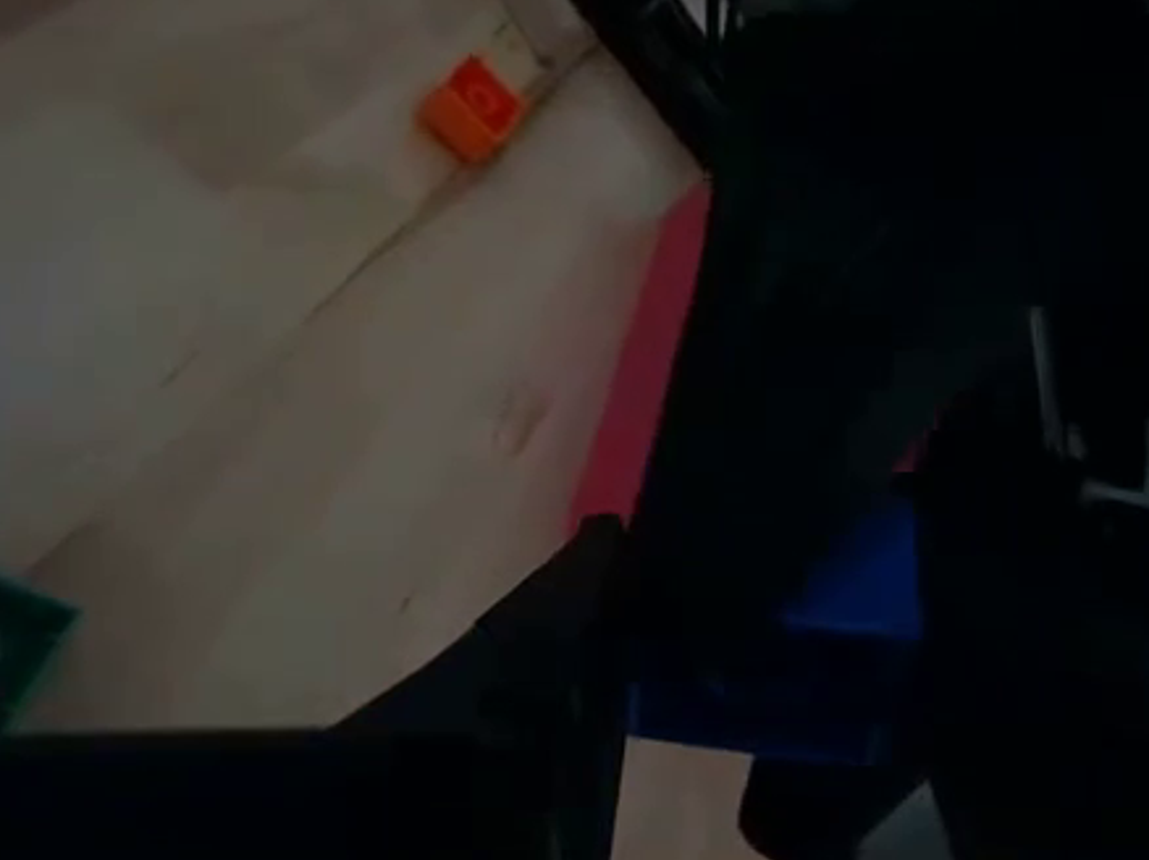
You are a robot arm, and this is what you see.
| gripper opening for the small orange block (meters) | 0.032 |
